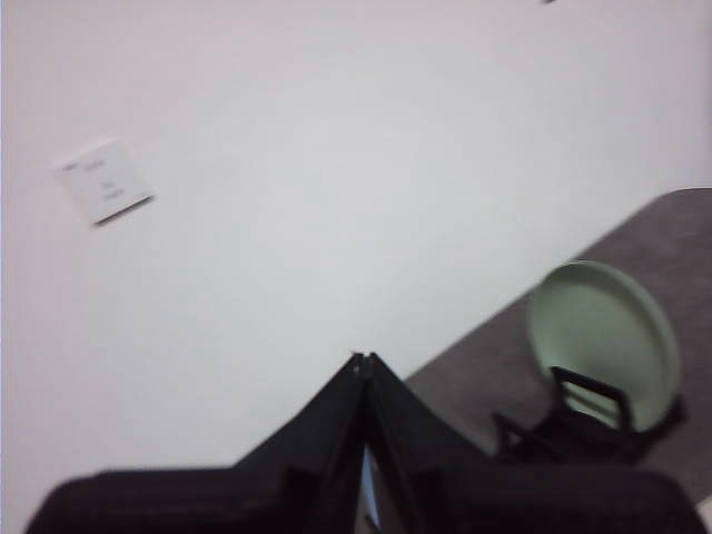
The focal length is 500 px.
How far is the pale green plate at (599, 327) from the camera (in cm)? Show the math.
Real size: about 19.3 cm
Edges: (533, 292), (677, 380)
Size in the image = sqrt((677 - 533)^2 + (380 - 292)^2) = 169 px
Depth = focal length * real size / size in the image = 500 * 19.3 / 169 = 57.1 cm
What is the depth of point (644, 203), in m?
1.11
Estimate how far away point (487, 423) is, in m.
0.71
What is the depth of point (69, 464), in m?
0.75
